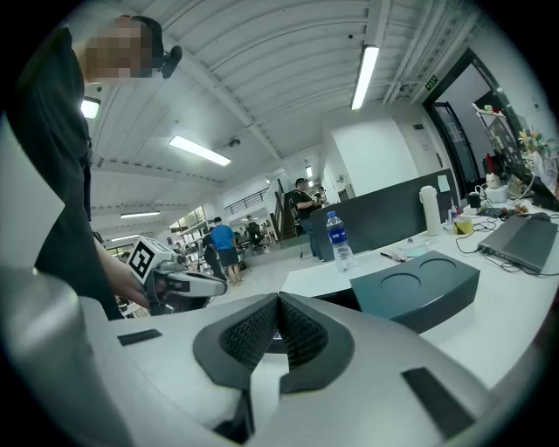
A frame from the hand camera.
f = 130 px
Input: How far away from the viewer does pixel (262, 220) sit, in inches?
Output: 168.3 in
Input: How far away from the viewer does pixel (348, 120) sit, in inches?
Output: 80.1 in
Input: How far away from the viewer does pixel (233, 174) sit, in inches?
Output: 146.5 in
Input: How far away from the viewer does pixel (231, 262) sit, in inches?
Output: 97.0 in
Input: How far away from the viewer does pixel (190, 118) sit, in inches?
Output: 54.4 in
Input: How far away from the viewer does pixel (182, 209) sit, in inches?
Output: 157.6 in
